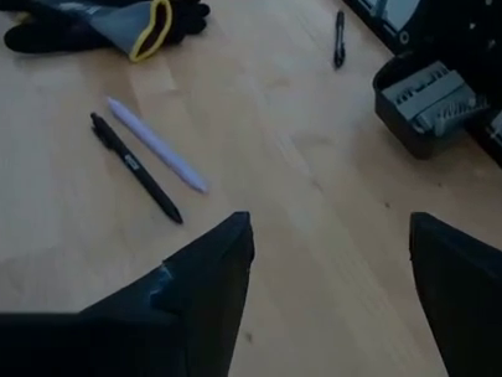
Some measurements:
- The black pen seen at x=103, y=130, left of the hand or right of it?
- Left
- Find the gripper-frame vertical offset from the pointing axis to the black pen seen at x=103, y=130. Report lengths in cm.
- Down 5.1 centimeters
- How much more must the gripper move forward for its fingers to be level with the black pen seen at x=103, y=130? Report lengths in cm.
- ~25.1 centimeters
